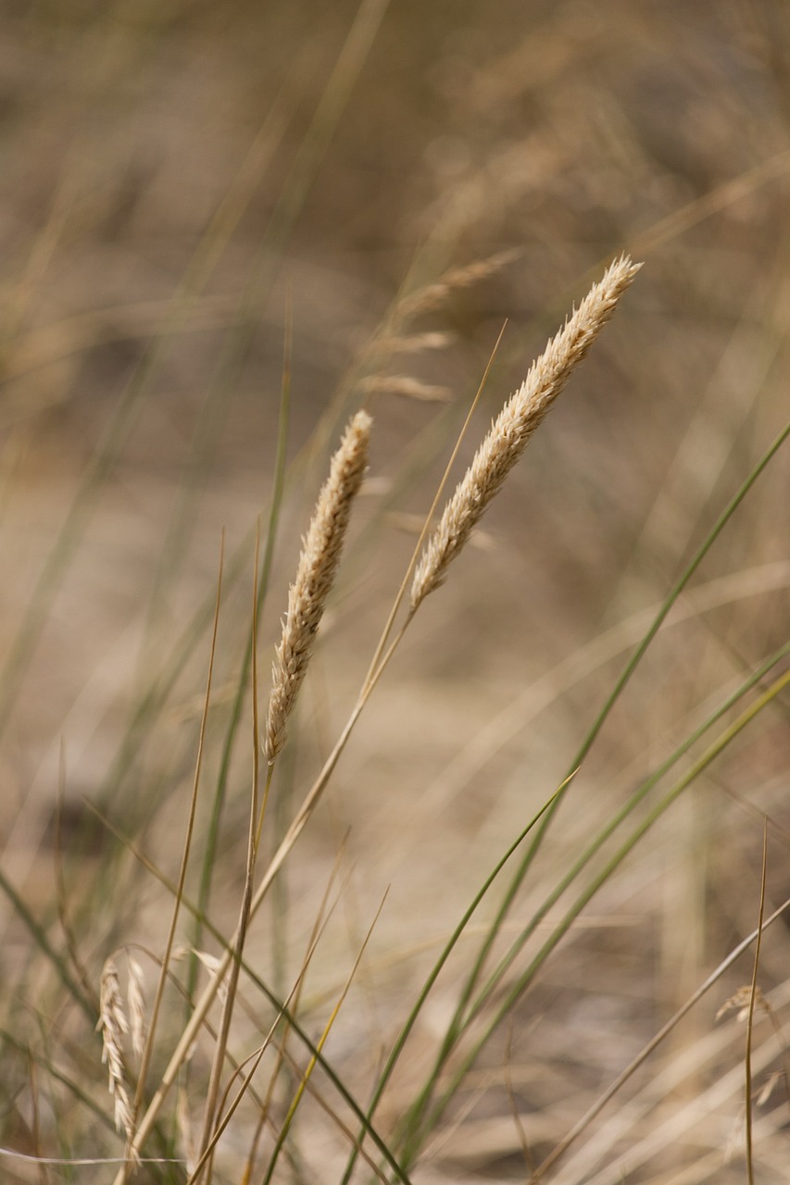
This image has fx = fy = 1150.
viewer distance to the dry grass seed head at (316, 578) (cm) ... 38
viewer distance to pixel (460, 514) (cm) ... 40
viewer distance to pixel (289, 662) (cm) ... 40
